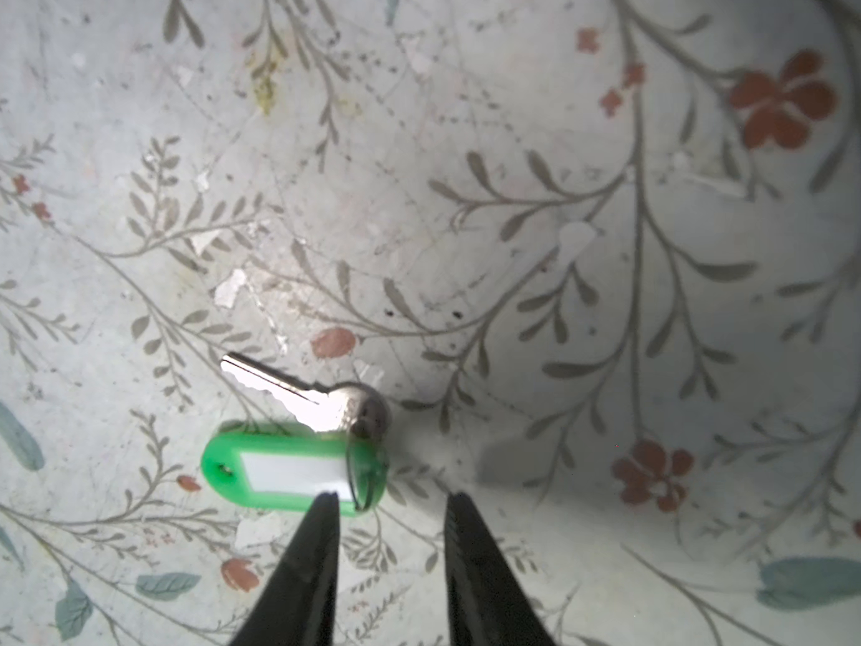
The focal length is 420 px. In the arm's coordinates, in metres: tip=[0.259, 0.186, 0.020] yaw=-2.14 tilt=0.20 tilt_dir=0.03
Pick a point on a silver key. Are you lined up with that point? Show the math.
Silver key: pixel (270, 383)
Spot straight below the gripper: (393, 479)
Offset right in the image ≈ -0.030 m
Offset up in the image ≈ 0.023 m
Image right, in the arm's axes = (cos(yaw), sin(yaw)) = (cos(-2.14), sin(-2.14)) = (-0.539, -0.842)
Image up, in the arm's axes = (-sin(yaw), cos(yaw)) = (0.842, -0.539)
Move = offset right × image right + offset up × image up = -0.030 × (-0.539, -0.842) + 0.023 × (0.842, -0.539) = (0.036, 0.013) m
Target = tip + move = (0.259, 0.186) + (0.036, 0.013) = (0.295, 0.199) m
Distance to move = √(0.036² + 0.013²) = 0.038 m
Lined up (within 0.02 m)? 0.038 ≥ 0.02, so no
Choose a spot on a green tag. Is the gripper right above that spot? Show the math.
Green tag: pixel (292, 470)
Spot straight below the gripper: (393, 479)
Offset right in the image ≈ -0.025 m
Offset up in the image ≈ 0.003 m
Image right, in the arm's axes = (cos(yaw), sin(yaw)) = (cos(-2.14), sin(-2.14)) = (-0.539, -0.842)
Image up, in the arm's axes = (-sin(yaw), cos(yaw)) = (0.842, -0.539)
Move = offset right × image right + offset up × image up = -0.025 × (-0.539, -0.842) + 0.003 × (0.842, -0.539) = (0.016, 0.019) m
Target = tip + move = (0.259, 0.186) + (0.016, 0.019) = (0.275, 0.205) m
Distance to move = √(0.016² + 0.019²) = 0.025 m
Lined up (within 0.02 m)? 0.025 ≥ 0.02, so no
